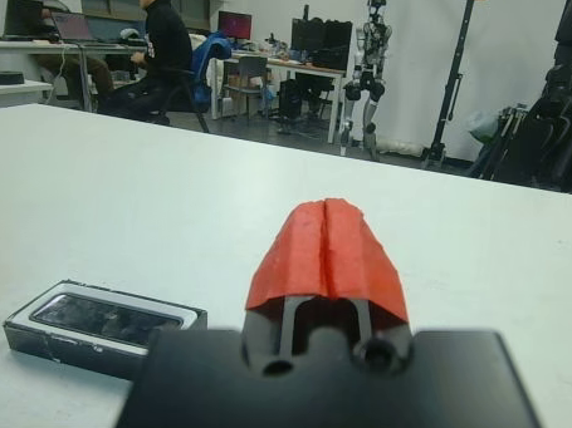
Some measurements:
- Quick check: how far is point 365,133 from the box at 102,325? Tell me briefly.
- Close to 3.20 meters.
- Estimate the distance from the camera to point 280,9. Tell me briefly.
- Close to 4.08 meters.
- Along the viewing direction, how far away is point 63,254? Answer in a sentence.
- Its depth is about 0.34 meters.
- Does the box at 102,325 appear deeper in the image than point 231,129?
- no
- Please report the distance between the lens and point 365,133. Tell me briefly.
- Close to 3.24 meters.
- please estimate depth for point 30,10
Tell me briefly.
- 2.91 meters from the camera.
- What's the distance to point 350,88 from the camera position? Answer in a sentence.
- I'd estimate 3.11 meters.
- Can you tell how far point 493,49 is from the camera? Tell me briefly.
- Around 2.84 meters.
